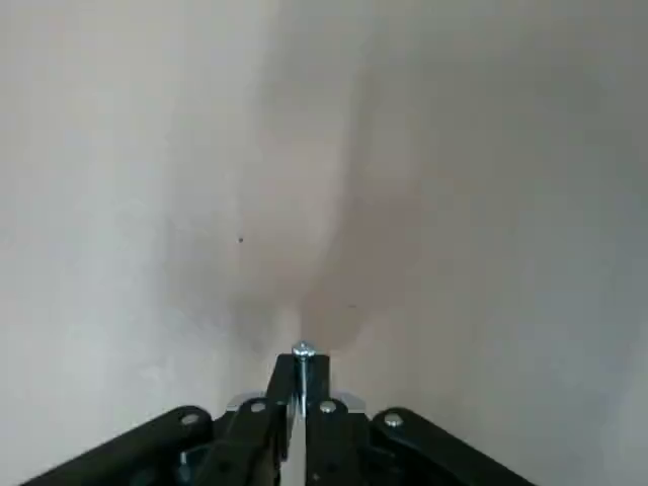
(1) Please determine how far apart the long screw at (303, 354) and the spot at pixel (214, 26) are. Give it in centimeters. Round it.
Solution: 14 centimeters
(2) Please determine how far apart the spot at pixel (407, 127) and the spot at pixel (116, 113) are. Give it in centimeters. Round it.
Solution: 12 centimeters
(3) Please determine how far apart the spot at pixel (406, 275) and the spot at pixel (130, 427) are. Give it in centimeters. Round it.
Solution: 16 centimeters
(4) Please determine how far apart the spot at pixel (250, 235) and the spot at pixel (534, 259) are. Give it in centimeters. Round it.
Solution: 13 centimeters
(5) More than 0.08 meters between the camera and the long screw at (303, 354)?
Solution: yes
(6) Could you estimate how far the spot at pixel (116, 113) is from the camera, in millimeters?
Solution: 166 millimeters
